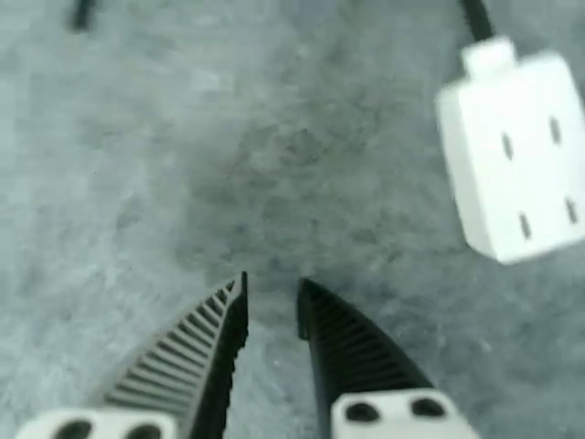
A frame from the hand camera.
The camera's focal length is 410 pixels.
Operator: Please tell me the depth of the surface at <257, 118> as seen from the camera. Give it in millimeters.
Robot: Maybe 112 millimetres.
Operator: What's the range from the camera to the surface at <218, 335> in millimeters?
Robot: 93 millimetres or so.
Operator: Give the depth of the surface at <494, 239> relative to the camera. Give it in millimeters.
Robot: Looks like 96 millimetres.
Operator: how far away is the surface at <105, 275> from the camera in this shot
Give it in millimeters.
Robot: Somewhere near 119 millimetres.
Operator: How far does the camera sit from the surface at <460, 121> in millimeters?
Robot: The depth is 94 millimetres.
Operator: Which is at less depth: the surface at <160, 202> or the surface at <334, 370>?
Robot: The surface at <334, 370>.
